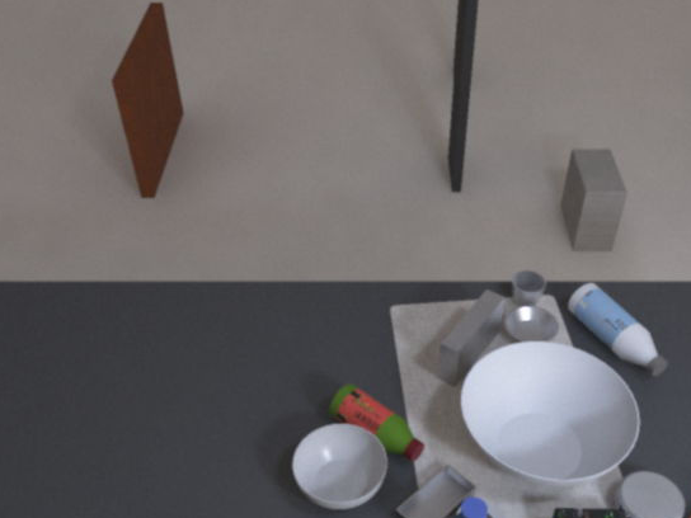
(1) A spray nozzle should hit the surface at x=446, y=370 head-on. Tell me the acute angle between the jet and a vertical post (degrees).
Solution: 90
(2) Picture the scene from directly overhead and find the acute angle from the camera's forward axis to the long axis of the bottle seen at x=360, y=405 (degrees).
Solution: 46
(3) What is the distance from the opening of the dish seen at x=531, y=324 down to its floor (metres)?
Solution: 0.017
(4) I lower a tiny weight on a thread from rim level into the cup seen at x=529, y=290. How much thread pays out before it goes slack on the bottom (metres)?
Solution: 0.041
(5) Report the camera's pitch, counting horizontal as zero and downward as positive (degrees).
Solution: 41
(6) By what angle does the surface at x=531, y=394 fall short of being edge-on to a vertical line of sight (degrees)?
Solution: 37
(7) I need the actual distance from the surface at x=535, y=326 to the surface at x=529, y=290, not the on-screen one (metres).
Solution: 0.085
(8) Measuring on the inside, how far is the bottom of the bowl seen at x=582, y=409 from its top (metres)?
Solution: 0.093
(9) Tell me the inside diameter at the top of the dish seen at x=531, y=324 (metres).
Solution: 0.079
